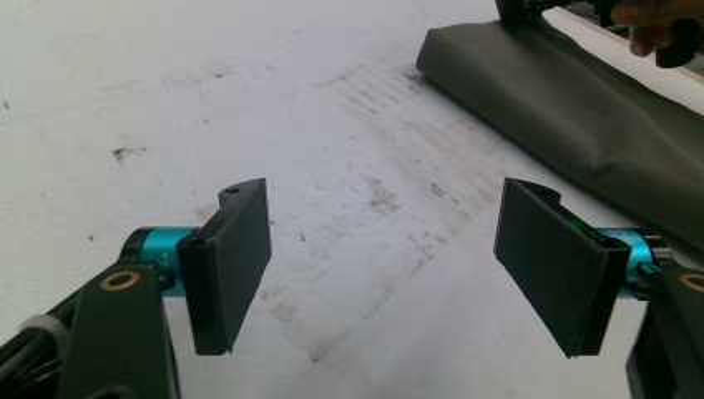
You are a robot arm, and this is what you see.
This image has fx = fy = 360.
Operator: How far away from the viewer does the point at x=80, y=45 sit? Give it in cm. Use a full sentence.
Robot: From the viewpoint of this photo, the point at x=80, y=45 is 19.8 centimeters away.
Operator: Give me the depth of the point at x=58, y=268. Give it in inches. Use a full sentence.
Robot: The point at x=58, y=268 is at a depth of 4.6 inches.
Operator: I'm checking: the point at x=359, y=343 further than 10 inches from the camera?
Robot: No
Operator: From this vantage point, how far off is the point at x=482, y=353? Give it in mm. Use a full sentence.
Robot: The point at x=482, y=353 is at a depth of 129 millimeters.
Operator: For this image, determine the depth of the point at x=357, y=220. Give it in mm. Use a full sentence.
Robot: Seen from the camera, the point at x=357, y=220 lies at a depth of 158 millimeters.
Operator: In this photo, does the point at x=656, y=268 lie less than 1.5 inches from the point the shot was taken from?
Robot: No
